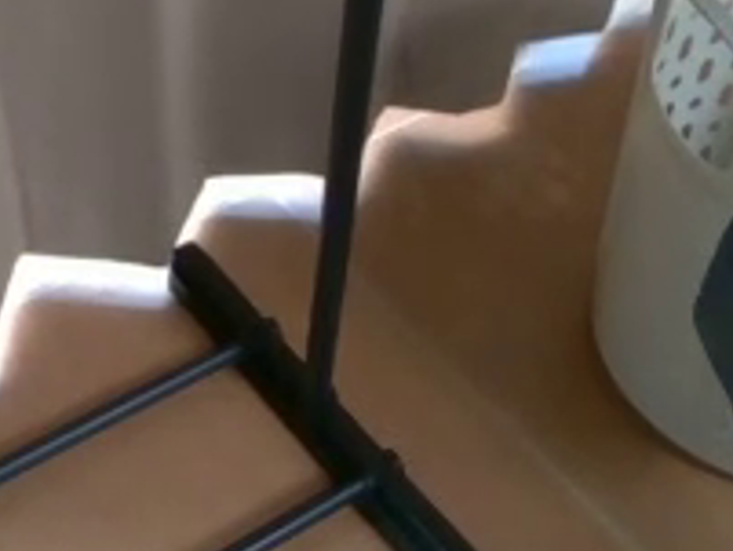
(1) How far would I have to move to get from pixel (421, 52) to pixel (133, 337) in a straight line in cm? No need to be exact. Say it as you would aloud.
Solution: Thirty-nine centimetres.
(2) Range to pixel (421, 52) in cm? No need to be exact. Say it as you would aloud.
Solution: One hundred seventeen centimetres.
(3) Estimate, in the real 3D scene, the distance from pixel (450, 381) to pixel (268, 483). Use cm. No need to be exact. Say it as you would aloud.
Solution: Nineteen centimetres.
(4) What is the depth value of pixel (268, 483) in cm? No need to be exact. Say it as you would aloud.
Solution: Ninety-four centimetres.
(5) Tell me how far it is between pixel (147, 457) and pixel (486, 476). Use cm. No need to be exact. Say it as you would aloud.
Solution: Twenty-seven centimetres.
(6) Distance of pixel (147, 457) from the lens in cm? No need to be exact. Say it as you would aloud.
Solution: Ninety-five centimetres.
